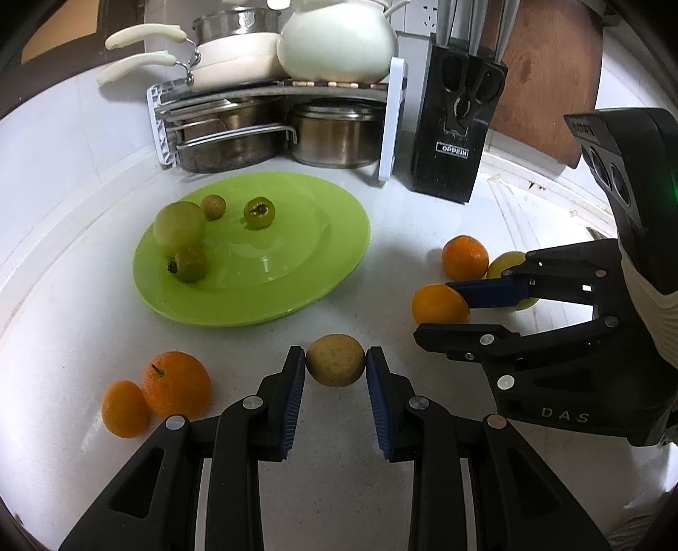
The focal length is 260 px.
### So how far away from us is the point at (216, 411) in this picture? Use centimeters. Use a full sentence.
In camera coordinates, the point at (216, 411) has a depth of 12.4 centimeters.

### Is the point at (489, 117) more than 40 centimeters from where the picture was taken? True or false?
false

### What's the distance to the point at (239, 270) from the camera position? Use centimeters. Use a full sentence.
The distance between the lens and the point at (239, 270) is 19.8 centimeters.

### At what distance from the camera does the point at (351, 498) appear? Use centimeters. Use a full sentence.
From where the picture was taken, the point at (351, 498) is about 9.6 centimeters away.

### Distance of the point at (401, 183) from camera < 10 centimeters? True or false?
false

